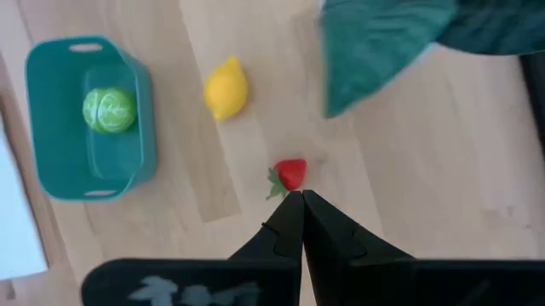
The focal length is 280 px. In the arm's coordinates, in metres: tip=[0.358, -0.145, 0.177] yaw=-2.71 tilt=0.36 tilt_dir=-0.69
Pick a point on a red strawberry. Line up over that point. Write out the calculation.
Red strawberry: pixel (286, 174)
Going straight down, the gripper lands at: (314, 164)
Gap right in the picture ≈ -0.027 m
Gap up in the picture ≈ -0.008 m
Picture right, in the arm's axes = (cos(yaw), sin(yaw)) = (cos(-2.71), sin(-2.71)) = (-0.908, -0.418)
Picture up, in the arm's axes = (-sin(yaw), cos(yaw)) = (0.418, -0.908)
Move = gap right × picture right + gap up × picture up = -0.027 × (-0.908, -0.418) + (-0.008) × (0.418, -0.908) = (0.021, 0.019) m
Target = tip + move = (0.358, -0.145) + (0.021, 0.019) = (0.379, -0.126) m
Distance to move = √(0.021² + 0.019²) = 0.028 m
Lined up before moving (within 0.02 m)? 0.028 ≥ 0.02, so no
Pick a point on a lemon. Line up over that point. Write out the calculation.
Lemon: pixel (226, 86)
Going straight down, the gripper lands at: (314, 164)
Gap right in the picture ≈ -0.082 m
Gap up in the picture ≈ 0.075 m
Picture right, in the arm's axes = (cos(yaw), sin(yaw)) = (cos(-2.71), sin(-2.71)) = (-0.908, -0.418)
Picture up, in the arm's axes = (-sin(yaw), cos(yaw)) = (0.418, -0.908)
Move = gap right × picture right + gap up × picture up = -0.082 × (-0.908, -0.418) + 0.075 × (0.418, -0.908) = (0.106, -0.034) m
Target = tip + move = (0.358, -0.145) + (0.106, -0.034) = (0.464, -0.179) m
Distance to move = √(0.106² + (-0.034)²) = 0.111 m
Lined up before moving (within 0.02 m)? 0.111 ≥ 0.02, so no
